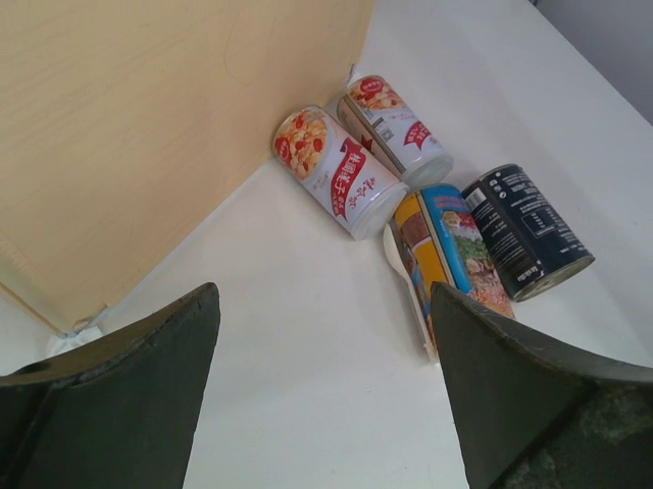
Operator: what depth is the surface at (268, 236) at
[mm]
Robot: 358mm
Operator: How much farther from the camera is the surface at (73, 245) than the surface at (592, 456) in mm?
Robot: 155mm
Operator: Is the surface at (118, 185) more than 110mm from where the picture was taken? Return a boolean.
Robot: True
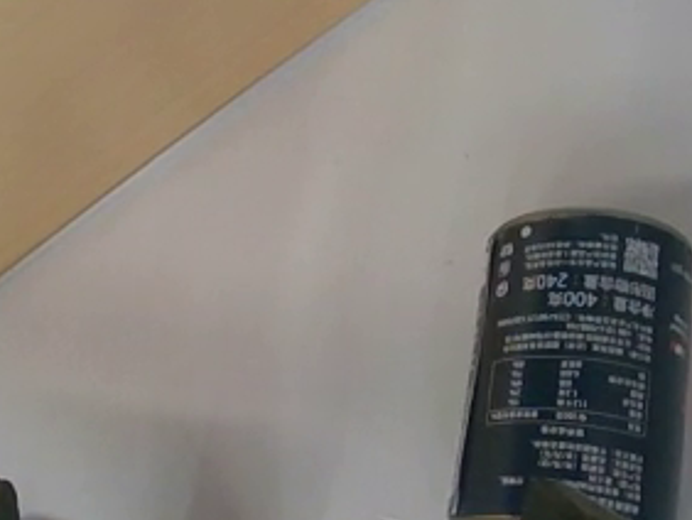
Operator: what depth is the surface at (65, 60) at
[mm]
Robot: 440mm
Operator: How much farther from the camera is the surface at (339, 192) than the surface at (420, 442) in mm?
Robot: 70mm
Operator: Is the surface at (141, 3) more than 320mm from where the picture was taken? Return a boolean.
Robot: True
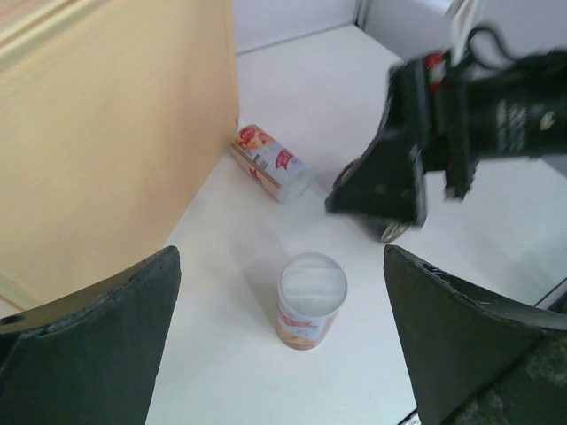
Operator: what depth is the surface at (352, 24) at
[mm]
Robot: 900mm
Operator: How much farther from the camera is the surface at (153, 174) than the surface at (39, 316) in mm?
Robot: 308mm
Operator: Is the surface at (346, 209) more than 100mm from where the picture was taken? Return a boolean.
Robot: True
